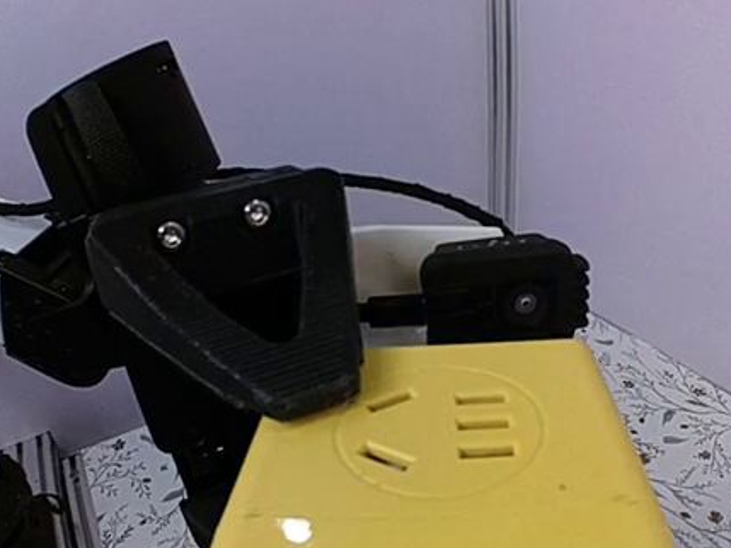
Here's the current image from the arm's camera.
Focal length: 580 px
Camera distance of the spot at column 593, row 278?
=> 0.78 m
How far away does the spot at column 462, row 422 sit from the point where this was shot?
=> 0.08 m
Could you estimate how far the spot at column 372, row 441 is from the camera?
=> 0.08 m
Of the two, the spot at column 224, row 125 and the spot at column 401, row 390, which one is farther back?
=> the spot at column 224, row 125
